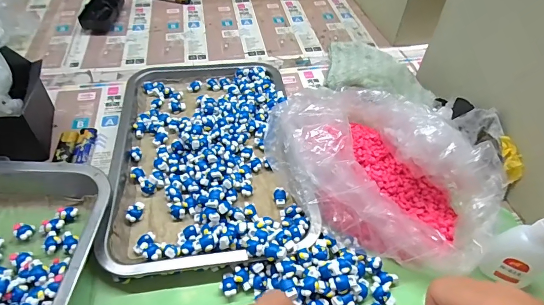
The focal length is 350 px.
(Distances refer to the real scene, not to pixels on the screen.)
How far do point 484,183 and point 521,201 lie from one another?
0.09 m

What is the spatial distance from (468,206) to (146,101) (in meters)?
0.41

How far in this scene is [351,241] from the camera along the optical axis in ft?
1.11

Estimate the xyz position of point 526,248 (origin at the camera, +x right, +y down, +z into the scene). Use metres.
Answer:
(0.215, 0.081, 0.298)

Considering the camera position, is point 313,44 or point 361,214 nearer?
point 361,214

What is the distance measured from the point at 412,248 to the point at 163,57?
1.486ft

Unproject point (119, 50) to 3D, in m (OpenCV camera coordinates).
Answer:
(-0.245, -0.164, 0.566)

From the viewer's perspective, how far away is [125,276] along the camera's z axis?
30.5cm

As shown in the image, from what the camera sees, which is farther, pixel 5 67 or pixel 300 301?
pixel 5 67

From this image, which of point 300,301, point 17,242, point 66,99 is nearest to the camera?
point 300,301

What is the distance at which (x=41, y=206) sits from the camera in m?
0.36

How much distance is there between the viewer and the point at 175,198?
359 mm

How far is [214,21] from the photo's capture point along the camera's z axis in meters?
0.64

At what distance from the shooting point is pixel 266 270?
1.046 ft

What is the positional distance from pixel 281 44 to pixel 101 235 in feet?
1.38

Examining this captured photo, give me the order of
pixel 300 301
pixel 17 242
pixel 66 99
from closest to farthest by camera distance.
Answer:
pixel 300 301
pixel 17 242
pixel 66 99

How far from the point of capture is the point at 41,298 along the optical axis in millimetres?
290

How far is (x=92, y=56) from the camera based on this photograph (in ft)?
1.82

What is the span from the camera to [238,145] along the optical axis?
41.3 cm

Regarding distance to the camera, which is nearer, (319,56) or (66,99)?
(66,99)

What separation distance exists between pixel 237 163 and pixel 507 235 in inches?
10.61

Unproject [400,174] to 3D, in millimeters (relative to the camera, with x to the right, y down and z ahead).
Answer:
(140, 24, 384)

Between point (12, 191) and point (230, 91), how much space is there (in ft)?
0.91
